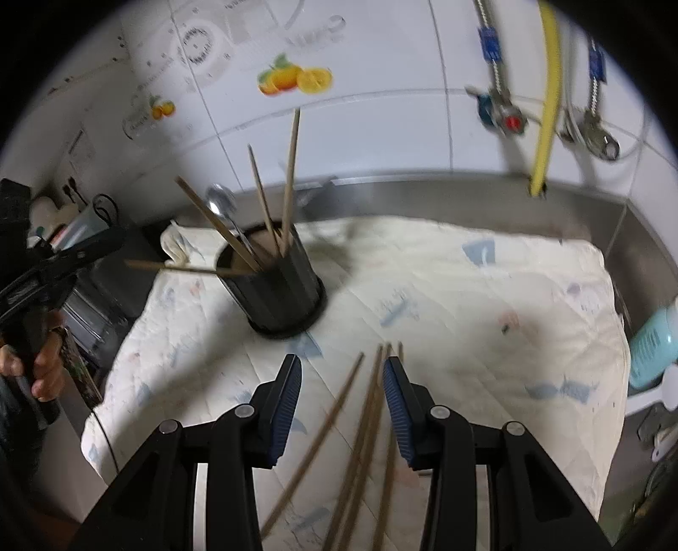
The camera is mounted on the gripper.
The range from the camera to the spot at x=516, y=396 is 0.203 m.
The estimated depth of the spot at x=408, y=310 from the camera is 0.307 m.
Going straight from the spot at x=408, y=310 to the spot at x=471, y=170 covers 0.207 m.
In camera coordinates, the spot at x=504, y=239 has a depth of 0.294 m.
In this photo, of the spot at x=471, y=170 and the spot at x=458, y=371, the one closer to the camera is the spot at x=458, y=371.
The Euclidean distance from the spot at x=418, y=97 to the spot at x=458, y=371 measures 0.314 m.
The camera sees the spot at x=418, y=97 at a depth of 0.234 m.
